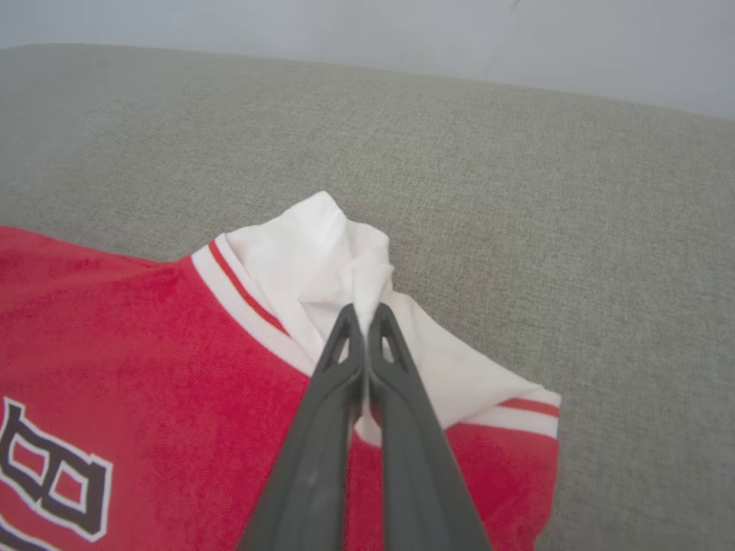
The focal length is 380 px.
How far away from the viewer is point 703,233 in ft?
0.562

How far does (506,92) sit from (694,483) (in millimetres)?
242

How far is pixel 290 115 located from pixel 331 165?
64mm

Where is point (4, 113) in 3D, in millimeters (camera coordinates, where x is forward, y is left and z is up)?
(291, 290, 130)

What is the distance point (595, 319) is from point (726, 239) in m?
0.087

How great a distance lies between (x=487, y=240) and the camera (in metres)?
0.175

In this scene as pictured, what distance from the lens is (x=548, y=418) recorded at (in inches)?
5.15

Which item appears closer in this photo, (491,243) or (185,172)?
(491,243)

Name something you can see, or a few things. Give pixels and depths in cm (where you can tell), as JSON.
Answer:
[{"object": "bunched white sleeve", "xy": [318, 252]}, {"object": "garment", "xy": [80, 328], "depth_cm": 16.3}]

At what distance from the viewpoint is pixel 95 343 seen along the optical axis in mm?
159

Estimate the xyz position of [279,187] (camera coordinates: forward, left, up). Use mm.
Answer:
(207, 48, 48)

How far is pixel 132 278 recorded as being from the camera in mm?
175

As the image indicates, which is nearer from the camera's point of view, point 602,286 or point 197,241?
point 602,286

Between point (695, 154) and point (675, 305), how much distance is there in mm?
116

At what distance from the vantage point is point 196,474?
12.9 cm

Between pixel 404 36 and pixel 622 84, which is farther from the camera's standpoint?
pixel 404 36

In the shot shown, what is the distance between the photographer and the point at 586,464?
12.4 centimetres

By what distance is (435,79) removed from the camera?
0.278m
